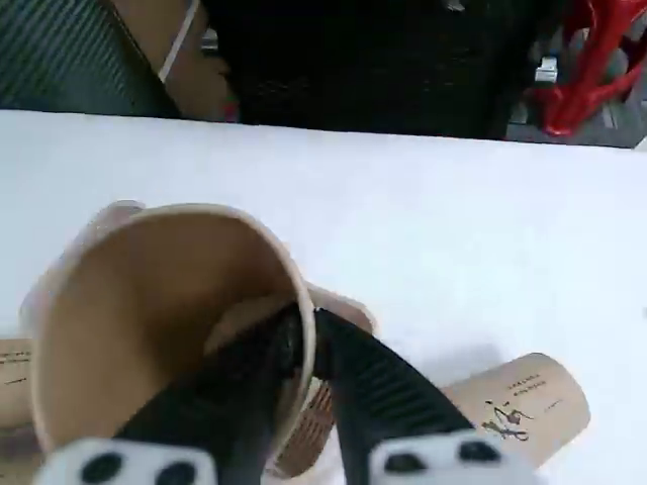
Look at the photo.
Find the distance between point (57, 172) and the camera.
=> 426 millimeters
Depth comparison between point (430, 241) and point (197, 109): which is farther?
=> Point (197, 109)
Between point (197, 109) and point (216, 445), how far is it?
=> 1258 millimeters
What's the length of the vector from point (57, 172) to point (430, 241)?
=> 347 millimeters
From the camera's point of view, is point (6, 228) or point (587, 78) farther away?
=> Point (587, 78)
